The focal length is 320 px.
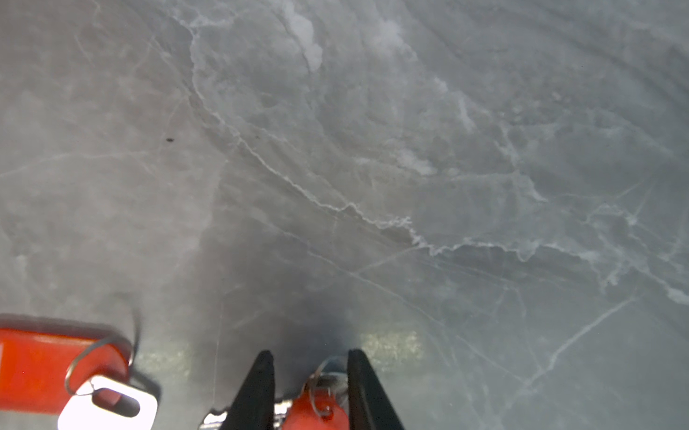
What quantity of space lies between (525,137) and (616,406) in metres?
0.100

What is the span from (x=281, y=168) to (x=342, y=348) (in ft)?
0.201

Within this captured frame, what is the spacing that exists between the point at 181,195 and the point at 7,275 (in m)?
0.056

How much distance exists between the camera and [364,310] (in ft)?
0.373

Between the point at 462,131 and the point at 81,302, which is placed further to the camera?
the point at 462,131

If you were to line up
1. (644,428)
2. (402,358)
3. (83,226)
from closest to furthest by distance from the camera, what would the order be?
(83,226)
(402,358)
(644,428)

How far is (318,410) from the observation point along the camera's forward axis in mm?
107

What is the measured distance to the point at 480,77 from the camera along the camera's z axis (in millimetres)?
121

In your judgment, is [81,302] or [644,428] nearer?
[81,302]

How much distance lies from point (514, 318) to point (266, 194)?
9.9 centimetres

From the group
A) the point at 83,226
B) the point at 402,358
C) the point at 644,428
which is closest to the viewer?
the point at 83,226

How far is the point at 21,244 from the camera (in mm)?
89

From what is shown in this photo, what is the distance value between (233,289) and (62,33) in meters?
0.096

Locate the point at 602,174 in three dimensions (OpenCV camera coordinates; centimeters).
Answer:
(9.8, -1.6, 13.3)

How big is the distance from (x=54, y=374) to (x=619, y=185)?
0.675 ft

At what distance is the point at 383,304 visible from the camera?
115 millimetres

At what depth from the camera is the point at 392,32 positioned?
113 millimetres

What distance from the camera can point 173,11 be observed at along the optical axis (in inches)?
3.77

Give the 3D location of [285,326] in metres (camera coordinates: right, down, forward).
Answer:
(-0.020, 0.034, 0.108)

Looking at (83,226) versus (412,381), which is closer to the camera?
(83,226)

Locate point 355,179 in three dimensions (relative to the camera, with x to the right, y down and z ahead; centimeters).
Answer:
(0.3, -1.2, 11.1)

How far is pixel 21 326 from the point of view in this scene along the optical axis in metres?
0.090

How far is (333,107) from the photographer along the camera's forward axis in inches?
4.28
